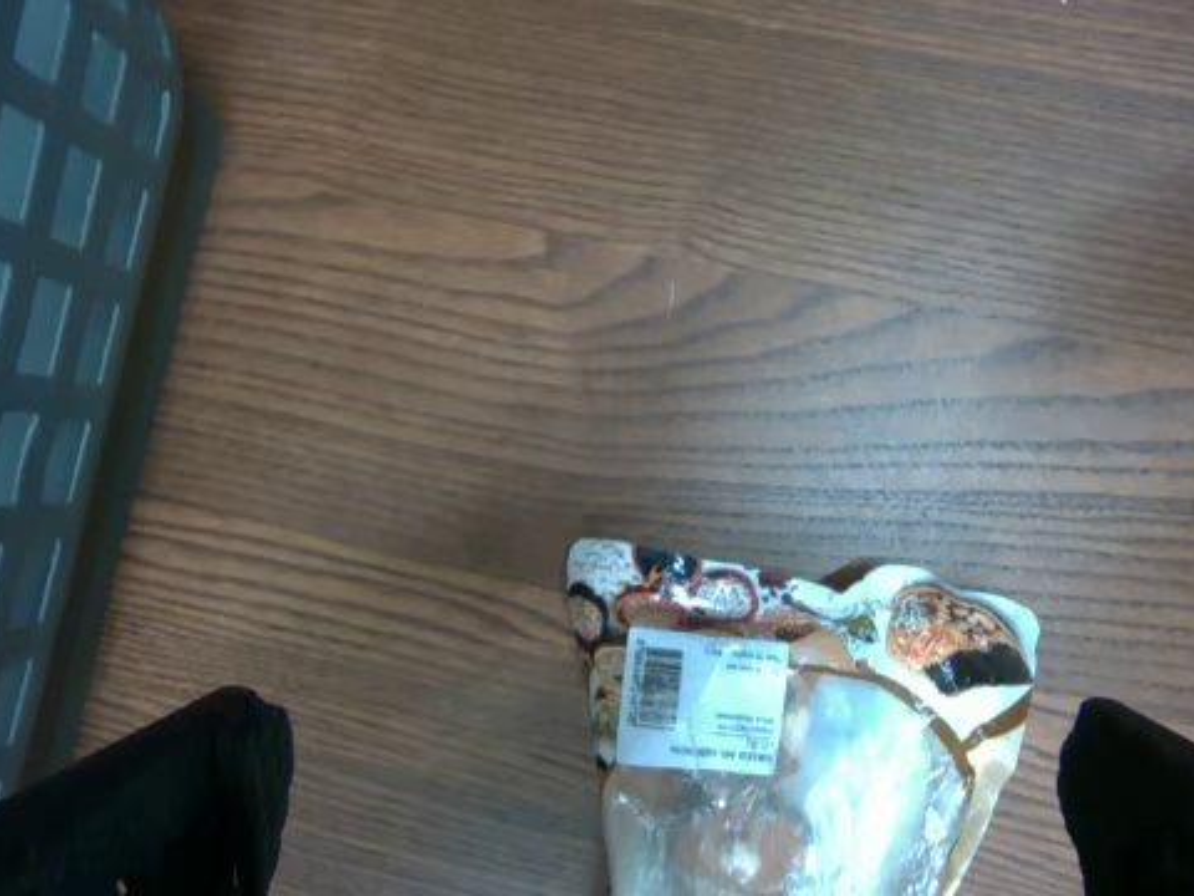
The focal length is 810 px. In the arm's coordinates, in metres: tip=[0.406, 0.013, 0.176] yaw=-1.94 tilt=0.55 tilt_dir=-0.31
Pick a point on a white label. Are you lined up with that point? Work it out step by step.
White label: at (702, 683)
Spot straight below the gripper: (684, 607)
Gap right in the picture ≈ 0.005 m
Gap up in the picture ≈ -0.022 m
Picture right, in the arm's axes = (cos(yaw), sin(yaw)) = (cos(-1.94), sin(-1.94)) = (-0.361, -0.933)
Picture up, in the arm's axes = (-sin(yaw), cos(yaw)) = (0.933, -0.361)
Move = gap right * picture right + gap up * picture up = 0.005 * (-0.361, -0.933) + (-0.022) * (0.933, -0.361) = (-0.022, 0.003) m
Target = tip + move = (0.406, 0.013) + (-0.022, 0.003) = (0.384, 0.016) m
Length of the move = sqrt((-0.022)^2 + 0.003^2) = 0.022 m
Lined up (within 0.02 m)? 0.022 >= 0.02, so no
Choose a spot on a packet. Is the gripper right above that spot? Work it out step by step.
Packet: at (807, 708)
Spot straight below the gripper: (684, 607)
Gap right in the picture ≈ 0.038 m
Gap up in the picture ≈ -0.031 m
Picture right, in the arm's axes = (cos(yaw), sin(yaw)) = (cos(-1.94), sin(-1.94)) = (-0.361, -0.933)
Picture up, in the arm's axes = (-sin(yaw), cos(yaw)) = (0.933, -0.361)
Move = gap right * picture right + gap up * picture up = 0.038 * (-0.361, -0.933) + (-0.031) * (0.933, -0.361) = (-0.043, -0.024) m
Target = tip + move = (0.406, 0.013) + (-0.043, -0.024) = (0.363, -0.011) m
Length of the move = sqrt((-0.043)^2 + (-0.024)^2) = 0.049 m
Lined up (within 0.02 m)? 0.049 >= 0.02, so no
